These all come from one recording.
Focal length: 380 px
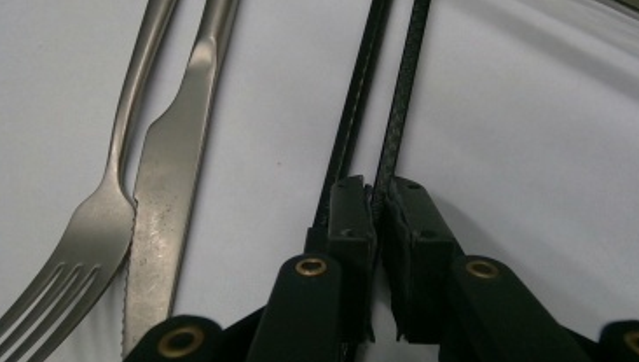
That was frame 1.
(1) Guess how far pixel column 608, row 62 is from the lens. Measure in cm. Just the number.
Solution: 11.5
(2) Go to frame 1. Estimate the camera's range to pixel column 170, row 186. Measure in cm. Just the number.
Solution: 12.4
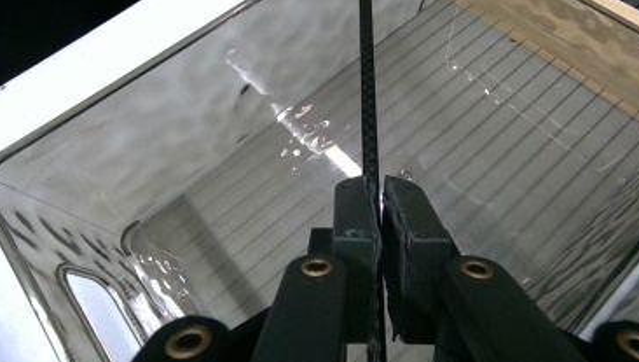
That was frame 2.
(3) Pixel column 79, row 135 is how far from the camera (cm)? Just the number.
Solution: 14.2
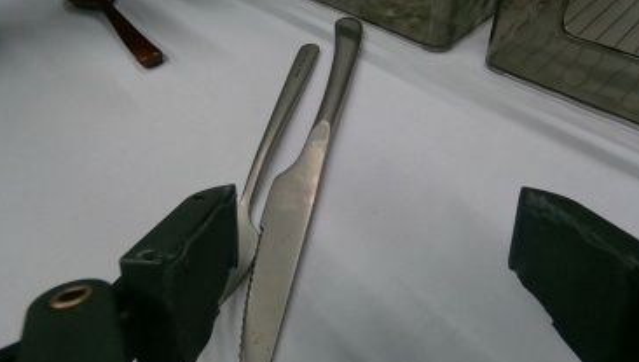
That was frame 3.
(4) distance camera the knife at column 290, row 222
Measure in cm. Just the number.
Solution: 15.7
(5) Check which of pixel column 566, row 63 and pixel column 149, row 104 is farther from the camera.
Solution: pixel column 149, row 104
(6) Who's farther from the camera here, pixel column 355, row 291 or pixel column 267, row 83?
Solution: pixel column 267, row 83
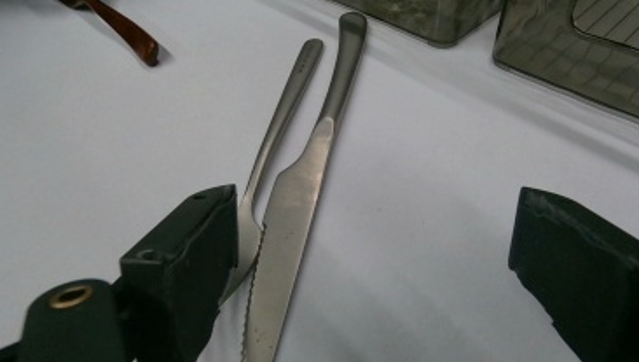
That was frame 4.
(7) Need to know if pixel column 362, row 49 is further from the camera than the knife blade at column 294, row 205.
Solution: Yes.
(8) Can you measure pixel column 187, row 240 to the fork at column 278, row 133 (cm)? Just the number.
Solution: 12.2
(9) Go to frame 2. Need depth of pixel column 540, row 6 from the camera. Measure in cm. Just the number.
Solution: 20.8
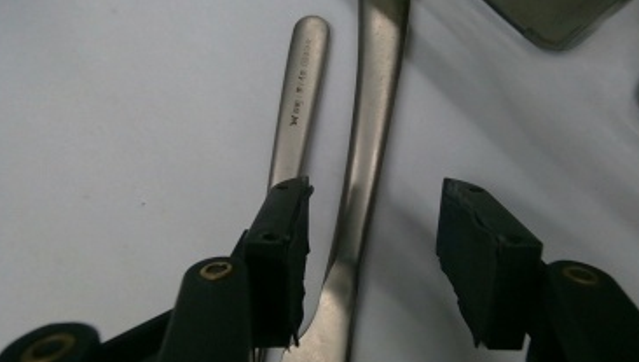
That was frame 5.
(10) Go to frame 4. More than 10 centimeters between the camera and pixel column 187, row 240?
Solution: No.
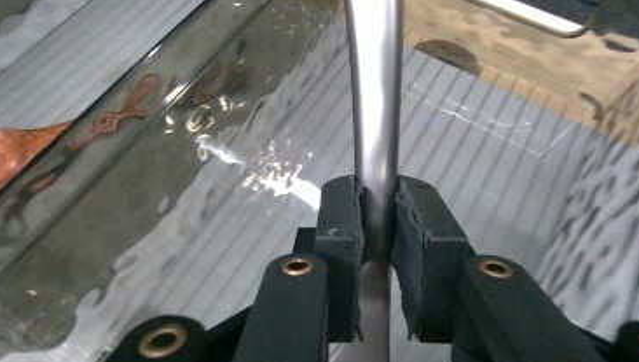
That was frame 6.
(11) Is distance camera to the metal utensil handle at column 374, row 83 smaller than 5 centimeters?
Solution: No.
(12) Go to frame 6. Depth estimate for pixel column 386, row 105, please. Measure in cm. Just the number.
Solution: 8.5
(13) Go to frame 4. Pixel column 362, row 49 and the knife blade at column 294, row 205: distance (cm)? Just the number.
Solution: 11.7
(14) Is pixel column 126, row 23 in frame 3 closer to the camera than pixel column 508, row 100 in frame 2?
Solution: No.
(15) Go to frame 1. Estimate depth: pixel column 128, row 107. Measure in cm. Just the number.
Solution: 13.6
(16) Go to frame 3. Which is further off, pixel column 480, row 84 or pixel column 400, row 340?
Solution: pixel column 480, row 84
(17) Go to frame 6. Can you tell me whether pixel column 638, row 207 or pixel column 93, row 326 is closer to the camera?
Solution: pixel column 638, row 207
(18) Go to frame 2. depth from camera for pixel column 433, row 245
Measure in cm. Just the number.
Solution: 7.2
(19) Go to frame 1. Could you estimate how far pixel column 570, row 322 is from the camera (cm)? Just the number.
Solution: 9.3
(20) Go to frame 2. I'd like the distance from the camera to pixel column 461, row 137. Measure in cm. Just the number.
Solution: 19.5
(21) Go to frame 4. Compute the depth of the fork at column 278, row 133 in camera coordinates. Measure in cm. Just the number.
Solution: 18.8
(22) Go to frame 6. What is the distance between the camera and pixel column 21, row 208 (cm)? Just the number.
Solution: 12.1
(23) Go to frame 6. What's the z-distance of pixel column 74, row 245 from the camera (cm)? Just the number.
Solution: 13.0
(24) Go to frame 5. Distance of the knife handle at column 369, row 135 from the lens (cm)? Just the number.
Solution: 12.2
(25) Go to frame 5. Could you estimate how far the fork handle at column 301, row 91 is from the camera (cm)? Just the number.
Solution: 12.7
